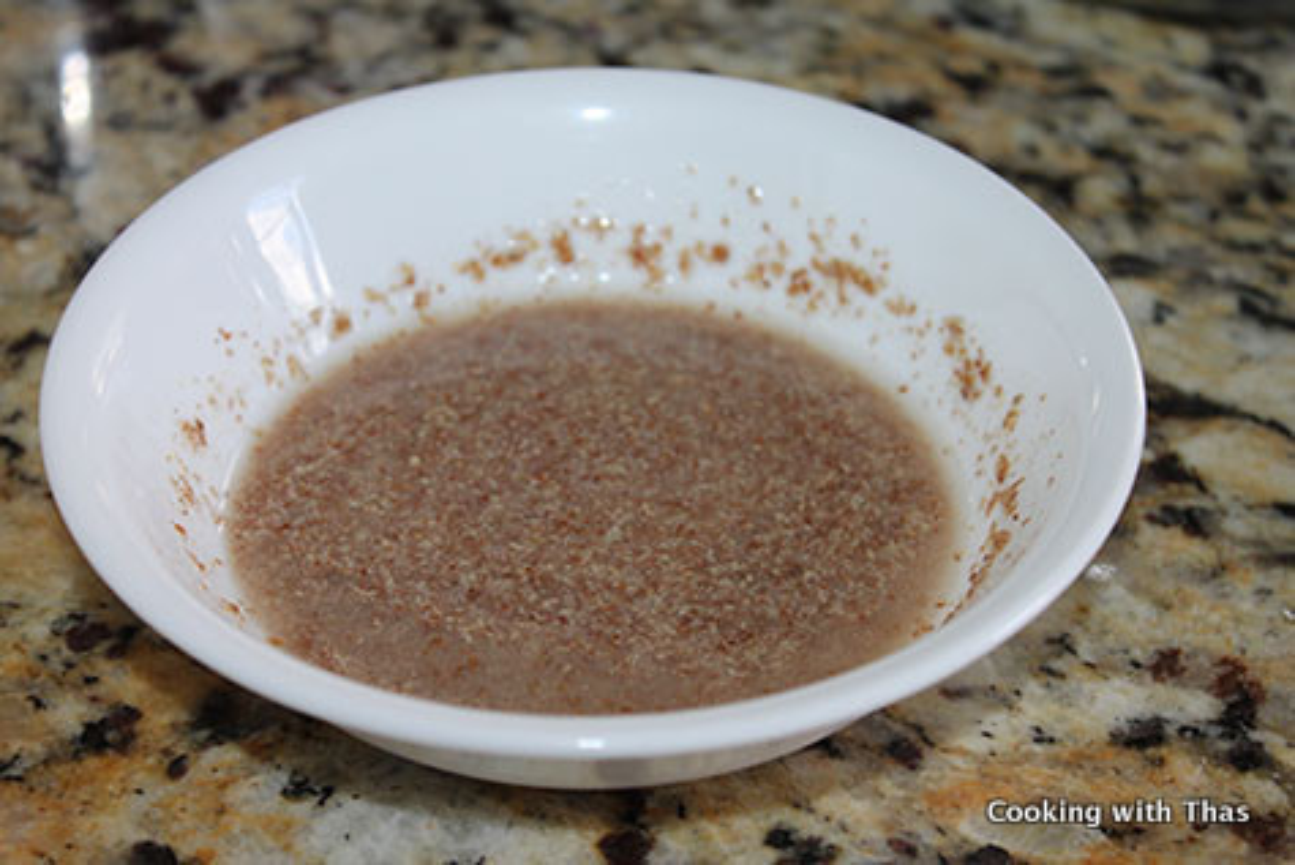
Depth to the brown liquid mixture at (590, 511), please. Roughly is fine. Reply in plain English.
Relative to the camera, the brown liquid mixture at (590, 511) sits at a depth of 33 cm.
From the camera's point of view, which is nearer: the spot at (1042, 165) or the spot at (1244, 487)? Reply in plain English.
Between the spot at (1042, 165) and the spot at (1244, 487), the one more in the foreground is the spot at (1244, 487).
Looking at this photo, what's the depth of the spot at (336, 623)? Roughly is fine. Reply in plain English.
Measured from the camera, the spot at (336, 623) is 32 cm away.
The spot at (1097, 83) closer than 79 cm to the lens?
yep
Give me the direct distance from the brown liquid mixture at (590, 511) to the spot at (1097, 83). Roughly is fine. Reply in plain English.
From the brown liquid mixture at (590, 511) to the spot at (1097, 83) it is 16 cm.
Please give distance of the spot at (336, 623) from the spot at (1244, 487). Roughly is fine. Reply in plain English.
The spot at (336, 623) and the spot at (1244, 487) sit about 13 cm from each other.
